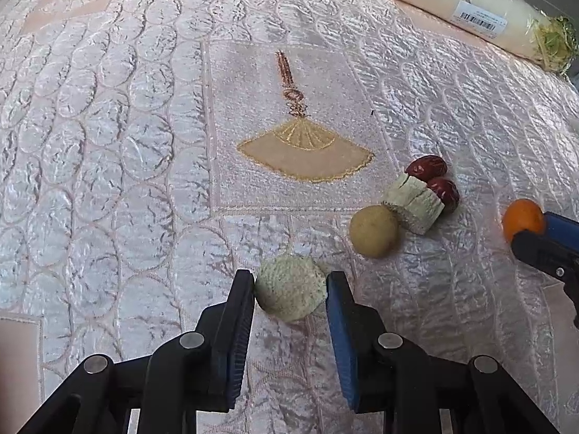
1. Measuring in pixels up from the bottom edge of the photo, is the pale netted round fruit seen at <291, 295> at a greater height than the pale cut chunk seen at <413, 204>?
no
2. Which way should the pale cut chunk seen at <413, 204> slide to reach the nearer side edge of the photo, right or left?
right
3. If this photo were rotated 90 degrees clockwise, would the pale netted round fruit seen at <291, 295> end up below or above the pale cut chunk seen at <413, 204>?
above
